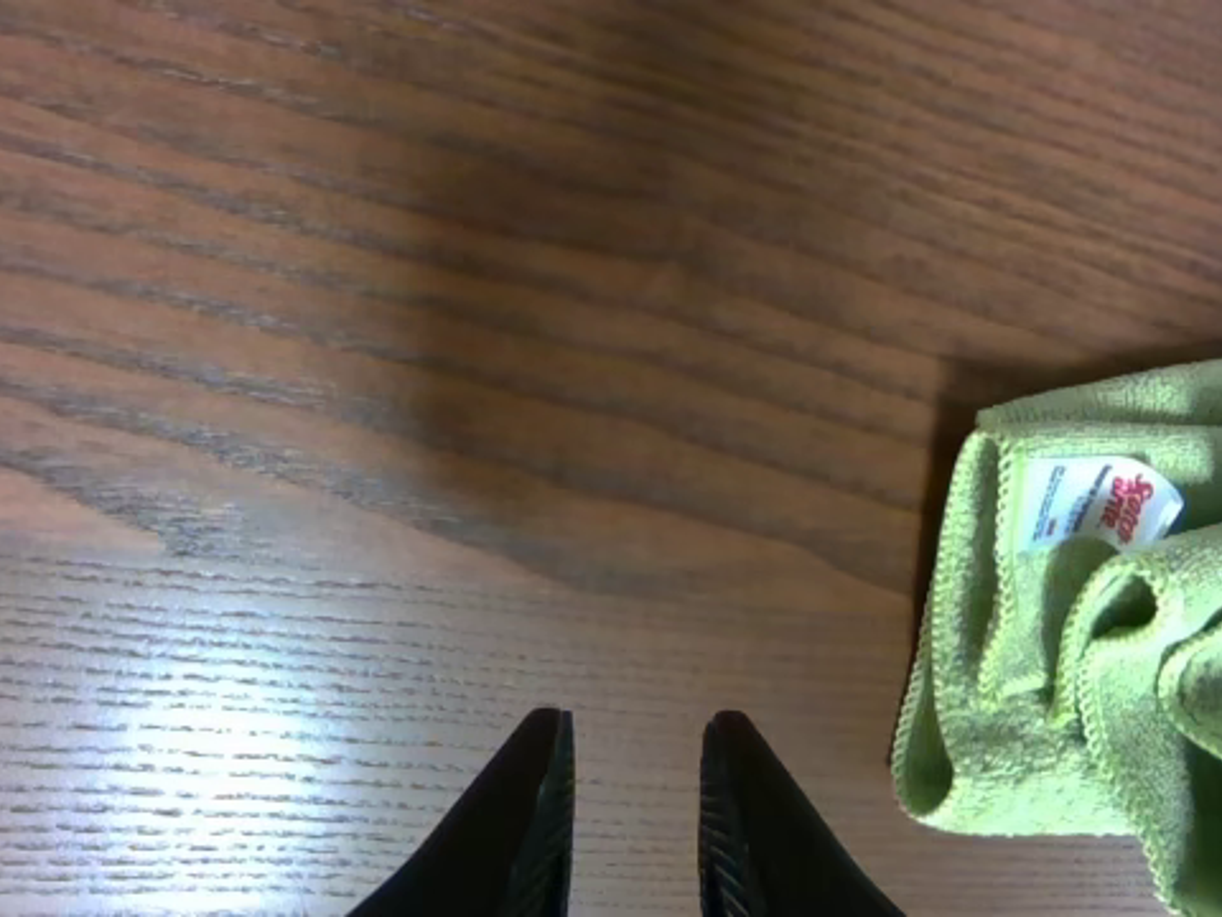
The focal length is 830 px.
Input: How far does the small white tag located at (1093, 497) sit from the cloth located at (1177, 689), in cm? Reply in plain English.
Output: I'd say 4.9 cm.
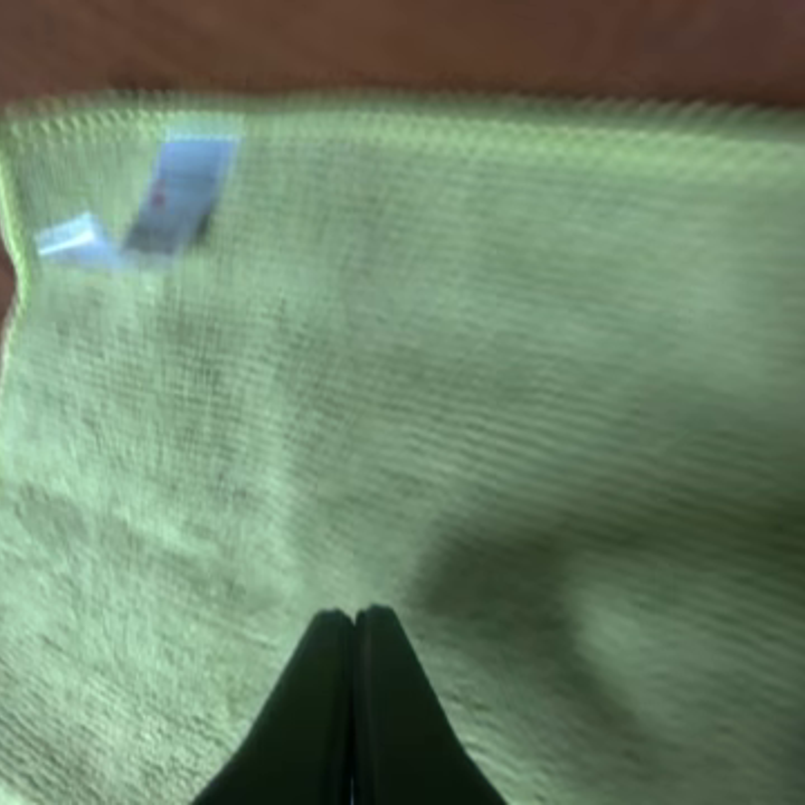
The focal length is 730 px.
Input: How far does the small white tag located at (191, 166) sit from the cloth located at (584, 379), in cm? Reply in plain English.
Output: I'd say 8.3 cm.
